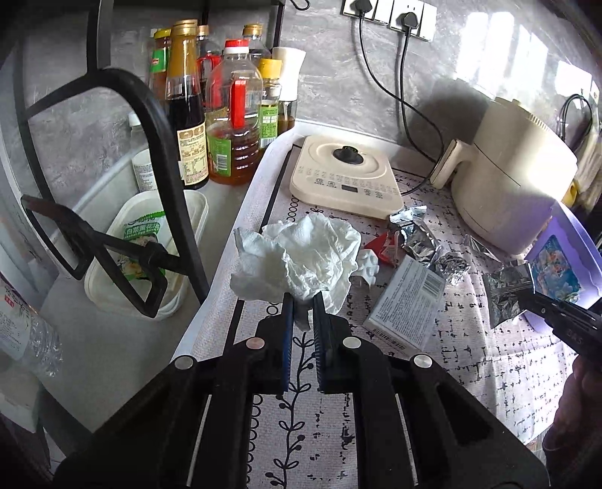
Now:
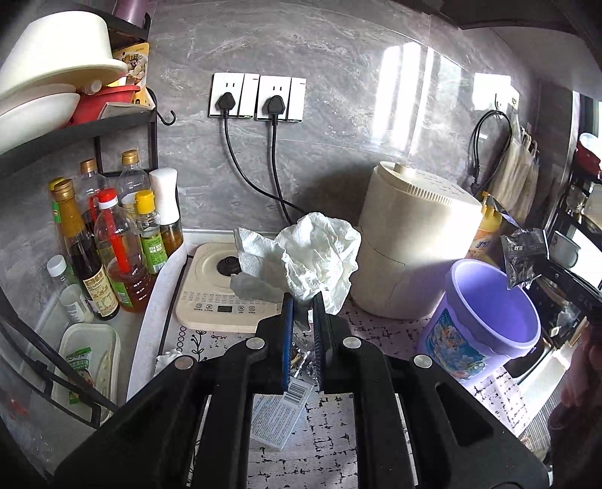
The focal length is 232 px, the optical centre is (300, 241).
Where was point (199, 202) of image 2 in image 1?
[316, 92]
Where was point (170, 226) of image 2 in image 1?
[285, 104]
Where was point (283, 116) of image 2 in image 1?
[415, 31]
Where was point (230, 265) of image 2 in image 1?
[348, 154]
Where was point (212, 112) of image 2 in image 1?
[346, 10]
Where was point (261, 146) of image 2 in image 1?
[390, 52]
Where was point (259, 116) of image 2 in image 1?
[392, 25]
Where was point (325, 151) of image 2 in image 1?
[447, 74]
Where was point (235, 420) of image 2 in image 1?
on the gripper
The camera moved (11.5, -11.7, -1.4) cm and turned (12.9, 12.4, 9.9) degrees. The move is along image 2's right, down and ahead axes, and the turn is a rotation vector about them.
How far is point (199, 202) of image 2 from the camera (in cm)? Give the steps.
In image 1: (316, 92)
Lens distortion: too large to triangulate
Depth ~ 46.5 cm
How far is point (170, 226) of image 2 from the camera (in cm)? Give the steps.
In image 1: (285, 104)
Lens distortion: too large to triangulate
Depth ~ 40.7 cm
